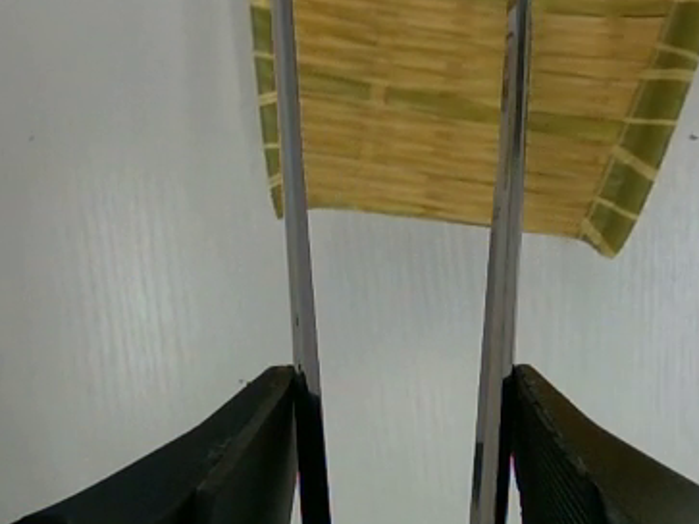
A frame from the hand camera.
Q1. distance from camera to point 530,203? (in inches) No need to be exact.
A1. 11 in

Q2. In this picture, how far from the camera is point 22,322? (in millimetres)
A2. 323 mm

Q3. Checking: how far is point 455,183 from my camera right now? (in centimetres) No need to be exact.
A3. 27 cm

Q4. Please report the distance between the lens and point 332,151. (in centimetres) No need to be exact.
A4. 27 cm

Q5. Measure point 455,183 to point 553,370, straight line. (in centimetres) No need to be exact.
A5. 9 cm

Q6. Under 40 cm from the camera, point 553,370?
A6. yes

